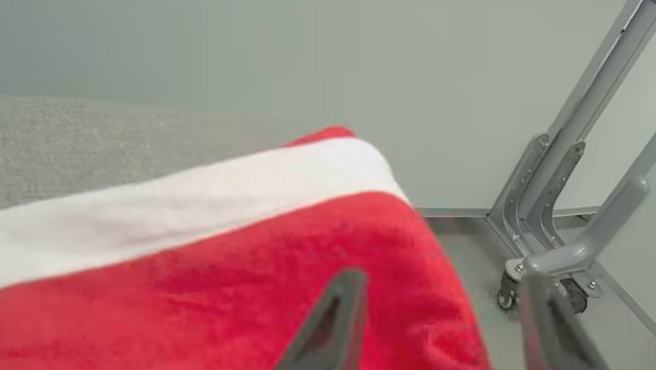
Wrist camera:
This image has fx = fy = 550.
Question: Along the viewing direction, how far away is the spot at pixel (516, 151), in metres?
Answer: 0.795 metres

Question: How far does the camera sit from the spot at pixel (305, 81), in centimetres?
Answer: 62.9 centimetres

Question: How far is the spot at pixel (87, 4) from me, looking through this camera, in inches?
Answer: 20.7 inches

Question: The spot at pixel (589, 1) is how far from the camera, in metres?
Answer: 0.677 metres

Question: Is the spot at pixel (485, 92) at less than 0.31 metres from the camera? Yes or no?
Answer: No

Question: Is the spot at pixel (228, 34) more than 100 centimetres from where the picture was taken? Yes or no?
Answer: No

